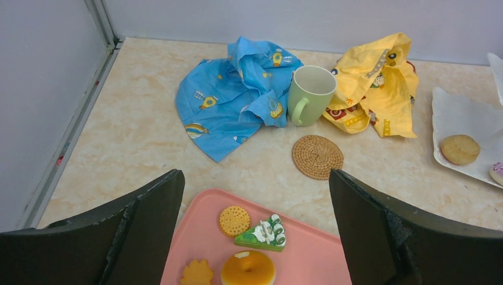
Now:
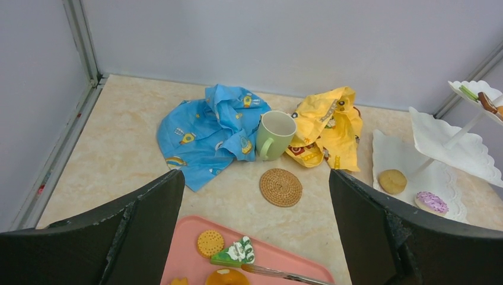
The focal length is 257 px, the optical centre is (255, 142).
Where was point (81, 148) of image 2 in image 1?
[96, 116]
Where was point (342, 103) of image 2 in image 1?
[393, 56]
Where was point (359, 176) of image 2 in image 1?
[415, 144]
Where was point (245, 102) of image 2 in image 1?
[274, 60]
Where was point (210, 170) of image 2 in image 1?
[235, 137]
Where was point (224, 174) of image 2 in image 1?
[251, 142]
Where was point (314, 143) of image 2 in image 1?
[358, 104]
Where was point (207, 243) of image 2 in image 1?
[231, 221]
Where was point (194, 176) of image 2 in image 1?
[217, 144]
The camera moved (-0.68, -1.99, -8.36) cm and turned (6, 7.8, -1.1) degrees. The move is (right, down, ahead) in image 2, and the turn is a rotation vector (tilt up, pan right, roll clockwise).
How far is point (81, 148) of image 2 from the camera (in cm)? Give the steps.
Same point in image 1: (96, 116)
Lens distortion: small
Corrected for the turn = (96, 116) rotated by (-6, -7.8, 1.1) degrees = (44, 138)
Disparity in x = 44 - 81 = -37 px
Pixels from centre = 44 - 255 = -211 px
Depth = (focal length * move right - pixels from centre * move ahead) / disparity = (257 * (-0.68) - (-211) * (-8.36)) / (-37) = (-174.76 - 1763.96) / (-37) = -1938.72 / (-37) = 52.4 cm
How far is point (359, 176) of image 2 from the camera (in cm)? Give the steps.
Same point in image 1: (415, 144)
Lens distortion: small
Corrected for the turn = (415, 144) rotated by (-6, -7.8, 1.1) degrees = (371, 173)
Disparity in x = 371 - 359 = 12 px
Pixels from centre = 371 - 255 = 116 px
Depth = (focal length * move right - pixels from centre * move ahead) / disparity = (257 * (-0.68) - 116 * (-8.36)) / 12 = (-174.76 - (-969.76)) / 12 = 795 / 12 = 66.2 cm
